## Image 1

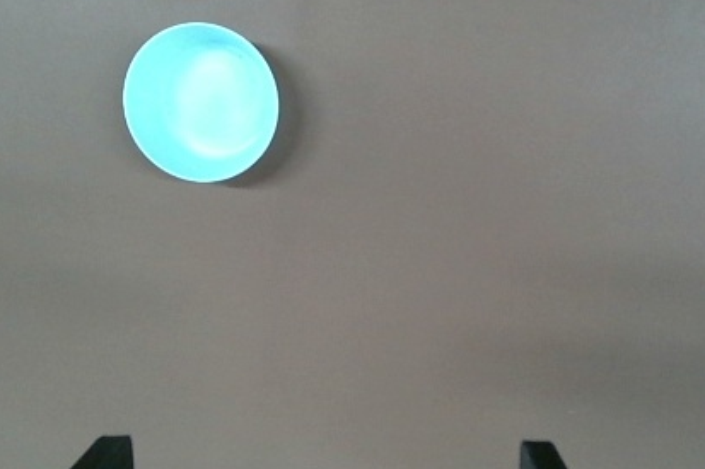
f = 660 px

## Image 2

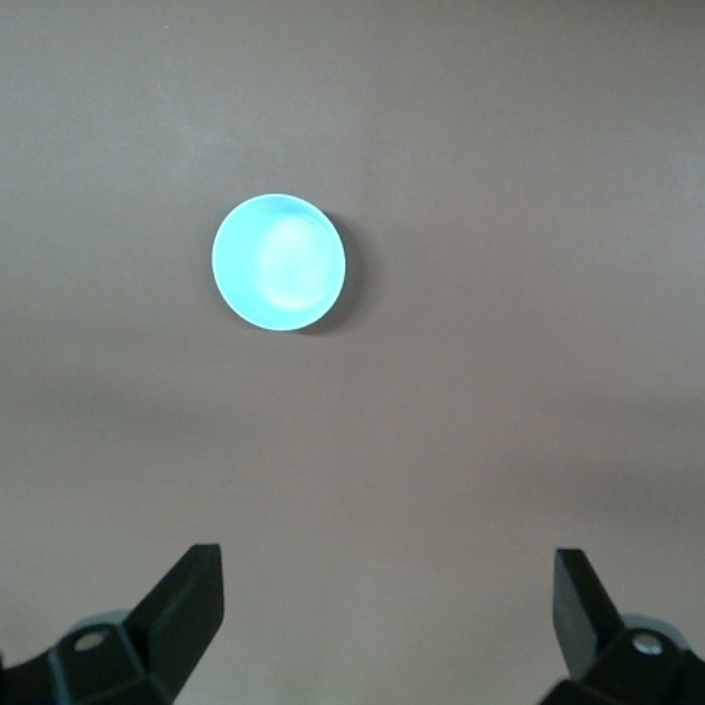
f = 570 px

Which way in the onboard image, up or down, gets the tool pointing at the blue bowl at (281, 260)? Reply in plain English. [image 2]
For the jaws to point directly at the blue bowl at (281, 260), the camera frame direction is up.

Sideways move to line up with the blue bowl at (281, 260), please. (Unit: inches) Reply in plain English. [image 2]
The left/right displacement of the blue bowl at (281, 260) relative to the tool tip is 5.0 in to the left.

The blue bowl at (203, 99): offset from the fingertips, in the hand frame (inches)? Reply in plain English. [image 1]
For the jaws to reach the blue bowl at (203, 99), they need to travel 4.9 in to the left, 4.3 in up and 15.2 in forward.

